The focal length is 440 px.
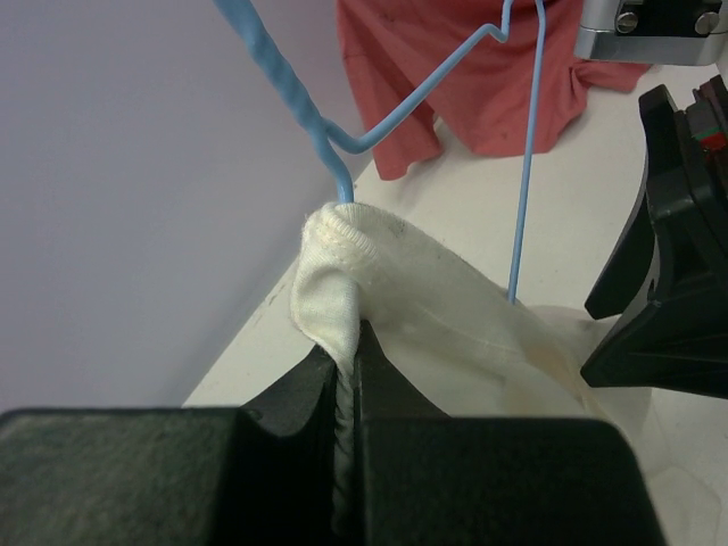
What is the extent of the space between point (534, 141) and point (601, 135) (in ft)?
0.281

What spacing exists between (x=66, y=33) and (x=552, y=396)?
564mm

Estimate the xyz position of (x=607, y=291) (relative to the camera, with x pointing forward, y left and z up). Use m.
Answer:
(0.239, -0.129, -0.008)

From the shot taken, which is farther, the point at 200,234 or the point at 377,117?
the point at 200,234

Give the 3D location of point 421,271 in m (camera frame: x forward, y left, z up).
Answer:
(0.136, -0.015, 0.002)

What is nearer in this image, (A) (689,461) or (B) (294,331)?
(A) (689,461)

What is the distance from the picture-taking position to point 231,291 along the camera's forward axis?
0.728 metres

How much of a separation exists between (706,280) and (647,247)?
0.072 metres

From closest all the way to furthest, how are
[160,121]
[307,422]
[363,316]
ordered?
1. [307,422]
2. [363,316]
3. [160,121]

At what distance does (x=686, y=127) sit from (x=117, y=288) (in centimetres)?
64.3

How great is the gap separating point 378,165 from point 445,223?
0.414 ft

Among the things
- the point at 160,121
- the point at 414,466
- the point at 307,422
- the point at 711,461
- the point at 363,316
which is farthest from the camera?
the point at 160,121

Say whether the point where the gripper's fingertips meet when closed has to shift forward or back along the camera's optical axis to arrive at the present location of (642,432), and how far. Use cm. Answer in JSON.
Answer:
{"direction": "forward", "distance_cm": 27.1}

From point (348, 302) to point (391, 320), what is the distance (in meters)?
0.032

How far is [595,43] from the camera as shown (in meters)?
0.133

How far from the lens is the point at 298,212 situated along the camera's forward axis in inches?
29.52

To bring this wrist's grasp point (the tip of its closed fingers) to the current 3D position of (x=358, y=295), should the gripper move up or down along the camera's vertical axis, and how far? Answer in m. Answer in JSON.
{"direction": "up", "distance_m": 0.020}

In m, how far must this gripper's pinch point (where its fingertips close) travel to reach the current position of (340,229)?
0.054

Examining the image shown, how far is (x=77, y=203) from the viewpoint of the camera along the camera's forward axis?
52.6cm

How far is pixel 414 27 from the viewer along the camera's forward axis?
22.13 inches

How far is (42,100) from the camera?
465 millimetres

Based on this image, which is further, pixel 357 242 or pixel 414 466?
pixel 357 242

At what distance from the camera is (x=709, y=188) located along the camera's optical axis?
0.406 ft

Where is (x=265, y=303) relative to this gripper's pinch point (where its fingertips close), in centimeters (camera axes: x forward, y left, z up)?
(58.5, 16.6, -2.0)

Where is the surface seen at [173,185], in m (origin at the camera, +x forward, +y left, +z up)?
(0.593, 0.266, 0.122)

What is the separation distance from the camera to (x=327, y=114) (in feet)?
2.310

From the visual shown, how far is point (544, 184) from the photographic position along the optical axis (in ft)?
1.944
